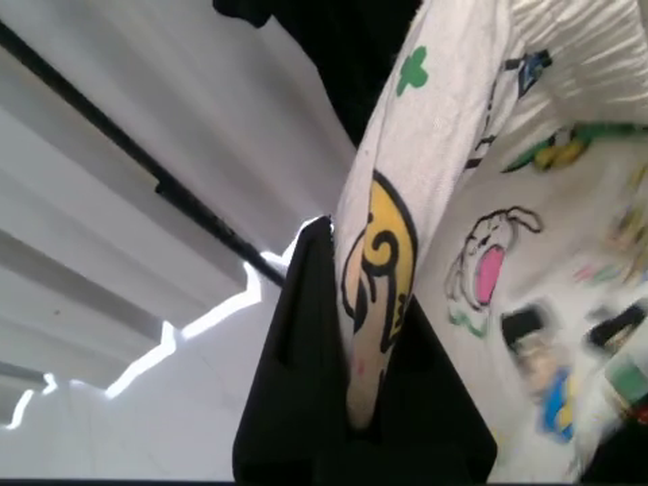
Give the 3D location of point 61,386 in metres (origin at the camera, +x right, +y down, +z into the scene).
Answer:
(-0.941, 0.516, 1.505)

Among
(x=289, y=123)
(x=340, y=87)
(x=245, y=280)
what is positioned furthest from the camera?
(x=245, y=280)

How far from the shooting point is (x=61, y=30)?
775mm

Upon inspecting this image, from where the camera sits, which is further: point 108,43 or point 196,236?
point 196,236

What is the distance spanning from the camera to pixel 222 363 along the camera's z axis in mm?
1317

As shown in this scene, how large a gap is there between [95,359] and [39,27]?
110.6 centimetres

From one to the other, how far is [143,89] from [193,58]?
0.125m

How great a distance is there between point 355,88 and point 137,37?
1.460 ft

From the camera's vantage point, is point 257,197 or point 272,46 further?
point 257,197

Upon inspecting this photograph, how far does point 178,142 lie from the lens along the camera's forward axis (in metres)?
1.011

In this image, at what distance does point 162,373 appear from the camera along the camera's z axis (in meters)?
1.377

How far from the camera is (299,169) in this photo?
1.174m

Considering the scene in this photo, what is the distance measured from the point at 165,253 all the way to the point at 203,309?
0.300 metres

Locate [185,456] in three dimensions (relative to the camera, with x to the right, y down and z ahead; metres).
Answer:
(-0.392, 0.604, 1.208)

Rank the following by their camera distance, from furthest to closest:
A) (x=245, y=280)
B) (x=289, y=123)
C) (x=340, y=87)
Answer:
1. (x=245, y=280)
2. (x=289, y=123)
3. (x=340, y=87)

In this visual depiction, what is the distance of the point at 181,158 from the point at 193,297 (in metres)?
0.526

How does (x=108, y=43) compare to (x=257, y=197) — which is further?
(x=257, y=197)

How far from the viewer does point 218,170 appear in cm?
110.3

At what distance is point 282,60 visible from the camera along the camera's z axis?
0.966 m

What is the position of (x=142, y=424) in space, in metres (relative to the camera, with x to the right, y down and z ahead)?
(-0.561, 0.560, 1.312)

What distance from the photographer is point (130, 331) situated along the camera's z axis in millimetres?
1428

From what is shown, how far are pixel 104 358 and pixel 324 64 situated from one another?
4.180 feet

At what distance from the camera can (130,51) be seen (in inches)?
33.26
